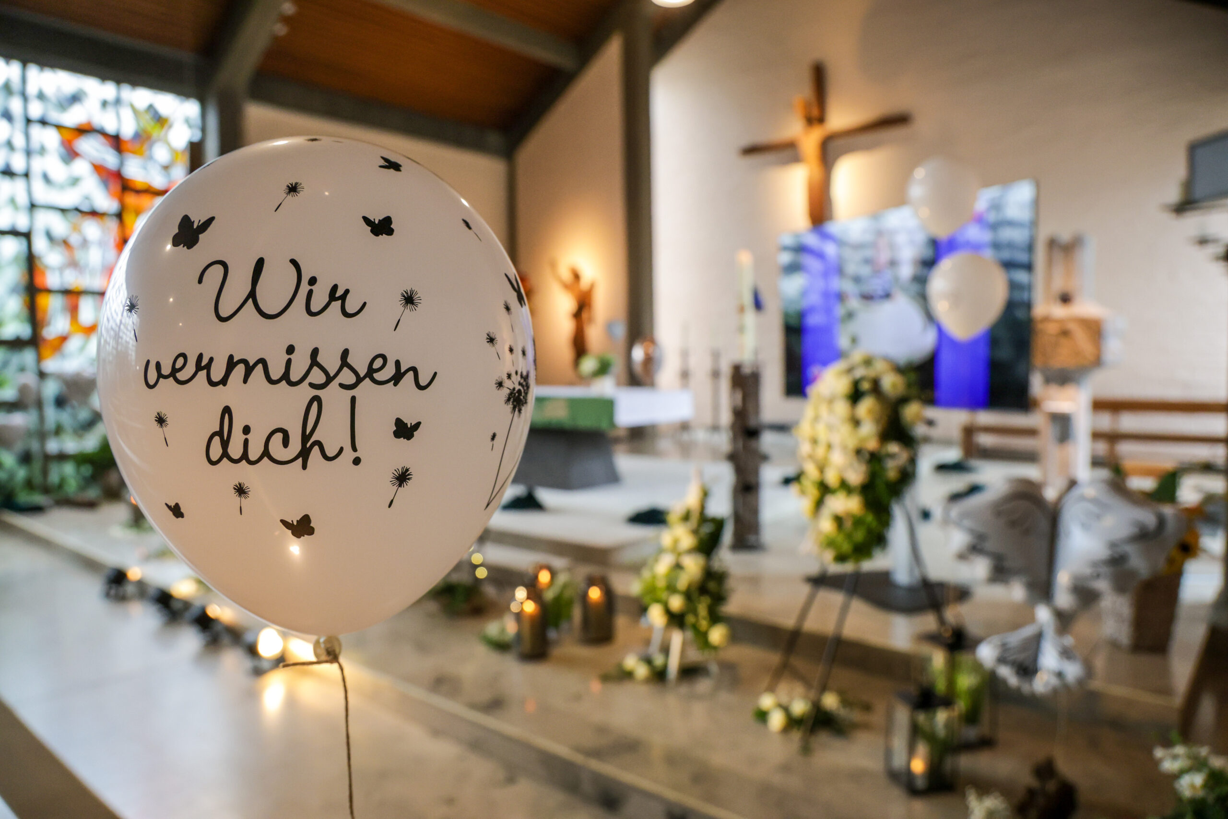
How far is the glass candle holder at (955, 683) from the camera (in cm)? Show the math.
Edge pixels: (939, 632), (992, 744)
True size ~ 31.8 cm
Apparent size = sqrt((992 - 939)**2 + (744 - 632)**2) = 124 px
Focal length ~ 770 px
Distance = focal length * true size / apparent size = 770 * 31.8 / 124 = 197.5 cm
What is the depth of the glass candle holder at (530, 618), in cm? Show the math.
Edge pixels: (533, 587), (532, 659)
True size ~ 24.8 cm
Apparent size = sqrt((533 - 532)**2 + (659 - 587)**2) = 72 px
Distance = focal length * true size / apparent size = 770 * 24.8 / 72 = 265.2 cm
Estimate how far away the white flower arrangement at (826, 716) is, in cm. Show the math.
Edge pixels: (756, 705), (869, 708)
True size ~ 31.1 cm
Apparent size = sqrt((869 - 756)**2 + (708 - 705)**2) = 113 px
Distance = focal length * true size / apparent size = 770 * 31.1 / 113 = 211.9 cm
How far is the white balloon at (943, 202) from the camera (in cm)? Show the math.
Edge pixels: (942, 156), (941, 237)
True size ~ 29.9 cm
Apparent size = sqrt((942 - 941)**2 + (237 - 156)**2) = 81 px
Distance = focal length * true size / apparent size = 770 * 29.9 / 81 = 284.2 cm
